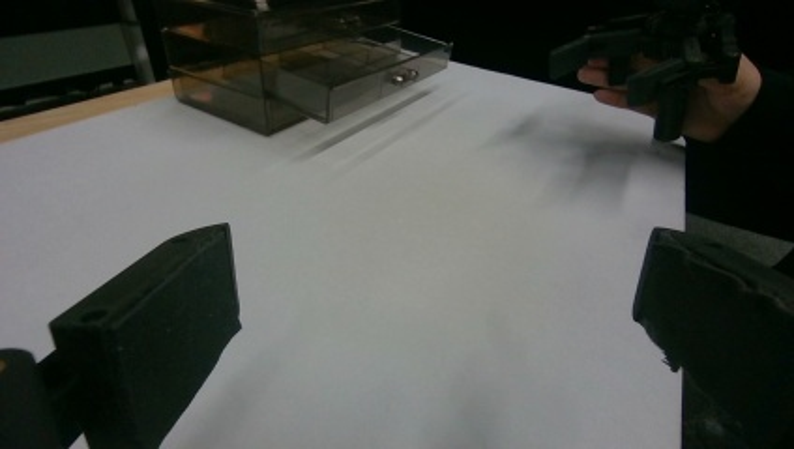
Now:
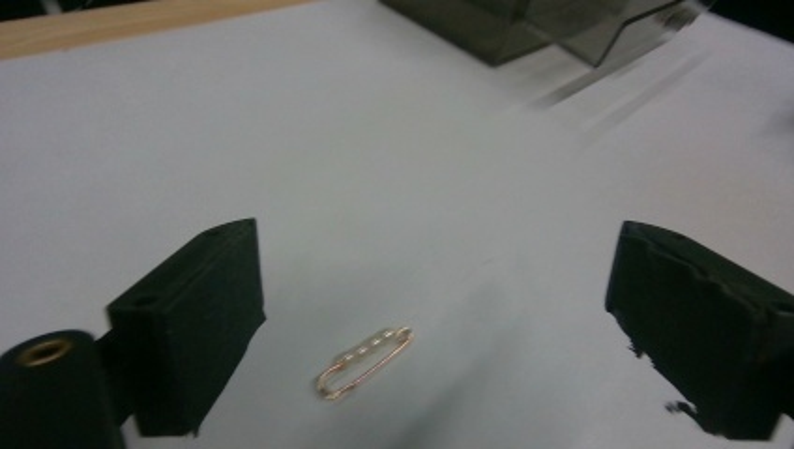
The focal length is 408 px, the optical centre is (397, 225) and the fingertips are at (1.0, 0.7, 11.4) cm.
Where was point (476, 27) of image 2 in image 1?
[252, 109]
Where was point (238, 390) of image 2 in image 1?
out of view
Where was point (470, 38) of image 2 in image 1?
[252, 118]
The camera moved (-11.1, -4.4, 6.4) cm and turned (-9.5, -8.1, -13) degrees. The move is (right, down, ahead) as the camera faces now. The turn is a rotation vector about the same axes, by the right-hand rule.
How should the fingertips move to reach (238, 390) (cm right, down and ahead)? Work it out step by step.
In image 1: out of view, so can't triangulate
Depth ≈ 13.3 cm
Right of the camera = (x - centre x) × depth / focal length = (238 - 397) × 13.3 / 408 = -5.2 cm
Down from the camera = (y - centre y) × depth / focal length = (390 - 225) × 13.3 / 408 = 5.4 cm
Offset = (right, down, depth) - fingertips = (-5.2, 5.4, 13.3) - (1.0, 0.7, 11.4) = (-6.2, 4.7, 1.9) cm
Would the fingertips close on that exact spot? no
